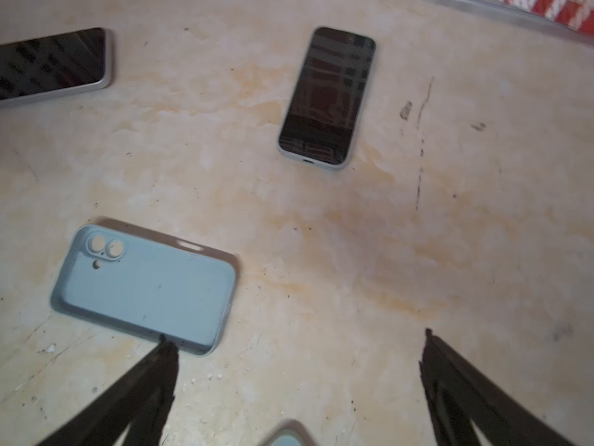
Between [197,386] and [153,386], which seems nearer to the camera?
[153,386]

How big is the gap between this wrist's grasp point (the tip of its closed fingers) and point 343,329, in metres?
0.132

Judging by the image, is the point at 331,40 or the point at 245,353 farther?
the point at 331,40

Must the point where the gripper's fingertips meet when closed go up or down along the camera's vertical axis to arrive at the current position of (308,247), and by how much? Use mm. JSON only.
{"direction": "up", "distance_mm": 28}

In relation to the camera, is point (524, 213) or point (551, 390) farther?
point (524, 213)

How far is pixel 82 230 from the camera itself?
0.228 m

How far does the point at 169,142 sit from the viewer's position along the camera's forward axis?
0.253 meters

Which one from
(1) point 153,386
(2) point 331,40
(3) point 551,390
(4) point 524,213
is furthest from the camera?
(2) point 331,40

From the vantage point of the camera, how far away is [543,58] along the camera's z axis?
0.895ft

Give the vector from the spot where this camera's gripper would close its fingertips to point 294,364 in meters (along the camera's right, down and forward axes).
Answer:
(-0.002, 0.062, 0.115)

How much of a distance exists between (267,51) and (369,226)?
0.214 metres

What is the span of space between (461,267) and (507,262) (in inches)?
1.73

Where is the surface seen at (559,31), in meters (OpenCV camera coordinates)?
(0.317, -0.217, 0.291)

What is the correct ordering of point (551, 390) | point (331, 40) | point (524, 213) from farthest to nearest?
point (331, 40)
point (524, 213)
point (551, 390)

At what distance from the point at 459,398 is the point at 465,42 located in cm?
34.7

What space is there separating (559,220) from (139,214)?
15.77 inches

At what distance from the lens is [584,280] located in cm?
22.3

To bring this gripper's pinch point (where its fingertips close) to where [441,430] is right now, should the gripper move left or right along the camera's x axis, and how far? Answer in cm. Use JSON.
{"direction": "right", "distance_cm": 4.8}

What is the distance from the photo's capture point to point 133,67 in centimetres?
27.3

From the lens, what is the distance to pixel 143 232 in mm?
235

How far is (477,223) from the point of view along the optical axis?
0.234 m

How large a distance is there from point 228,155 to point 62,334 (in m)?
0.205

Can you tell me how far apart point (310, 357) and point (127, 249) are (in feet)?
0.611

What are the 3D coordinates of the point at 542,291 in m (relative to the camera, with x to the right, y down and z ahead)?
(0.220, 0.057, 0.221)

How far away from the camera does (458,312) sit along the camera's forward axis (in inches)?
8.57

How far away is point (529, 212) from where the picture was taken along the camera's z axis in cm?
23.6

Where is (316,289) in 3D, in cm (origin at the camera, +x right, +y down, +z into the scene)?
(1.7, 5.5, 22.3)
